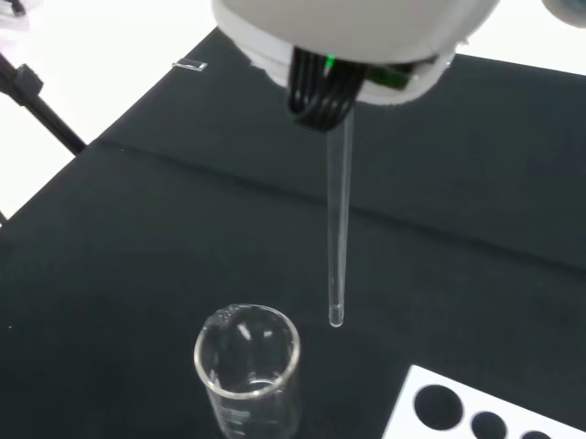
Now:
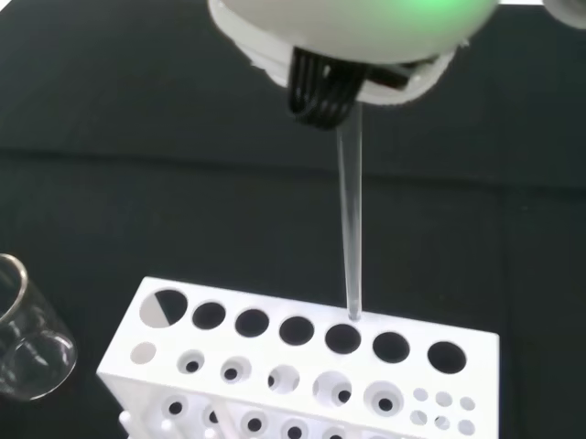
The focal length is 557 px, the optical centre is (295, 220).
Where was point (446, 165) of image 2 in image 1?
out of view
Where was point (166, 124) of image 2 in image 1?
[382, 179]
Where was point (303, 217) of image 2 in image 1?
[538, 312]
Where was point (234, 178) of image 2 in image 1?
[457, 252]
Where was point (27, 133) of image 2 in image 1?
[245, 163]
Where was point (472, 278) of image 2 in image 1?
out of view
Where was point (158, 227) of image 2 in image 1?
[379, 290]
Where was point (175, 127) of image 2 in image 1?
[391, 183]
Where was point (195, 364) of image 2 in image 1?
out of view
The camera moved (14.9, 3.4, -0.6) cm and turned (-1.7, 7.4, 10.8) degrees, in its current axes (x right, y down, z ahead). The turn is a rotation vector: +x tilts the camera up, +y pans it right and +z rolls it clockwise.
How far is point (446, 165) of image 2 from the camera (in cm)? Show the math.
Match in image 1: out of view, so can't triangulate
Depth by eye ~ 55.5 cm
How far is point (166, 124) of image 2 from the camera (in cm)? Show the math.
Match in image 1: (382, 179)
Lens distortion: small
Without the rotation = (382, 179) rotated by (1.7, -7.4, -10.8) degrees = (299, 154)
Shift in x = 299 - 166 = 133 px
Pixels from centre = 299 - 295 = 4 px
Depth = (focal length * move right - pixels from centre * move ahead) / shift = (557 * 14.9 - 4 * (-0.6)) / 133 = (8299.3 - (-2.4)) / 133 = 8301.7 / 133 = 62.4 cm
